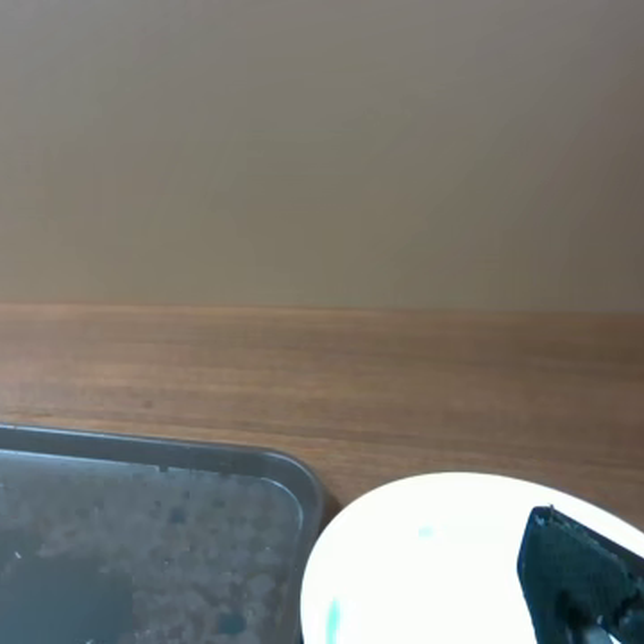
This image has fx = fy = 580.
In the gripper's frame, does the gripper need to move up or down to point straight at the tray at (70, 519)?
down
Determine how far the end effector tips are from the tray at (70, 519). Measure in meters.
0.300
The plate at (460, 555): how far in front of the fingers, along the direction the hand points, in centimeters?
15.9
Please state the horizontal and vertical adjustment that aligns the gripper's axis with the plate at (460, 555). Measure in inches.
4.6 right and 6.8 down
